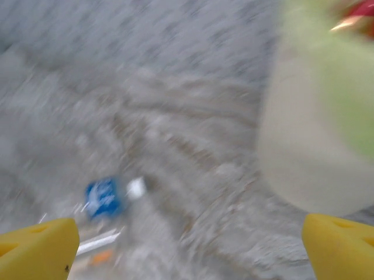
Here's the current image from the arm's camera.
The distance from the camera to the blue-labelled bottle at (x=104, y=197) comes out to 35.2 cm.
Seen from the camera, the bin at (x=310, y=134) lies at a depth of 23.6 cm.
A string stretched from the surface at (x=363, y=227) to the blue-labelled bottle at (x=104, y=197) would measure 33.9 cm.
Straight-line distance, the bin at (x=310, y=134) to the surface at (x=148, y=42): 47.1 cm.
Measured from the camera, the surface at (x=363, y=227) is 7.5 cm away.
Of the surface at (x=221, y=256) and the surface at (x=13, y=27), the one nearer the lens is the surface at (x=221, y=256).
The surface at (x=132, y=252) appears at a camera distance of 36.1 cm.
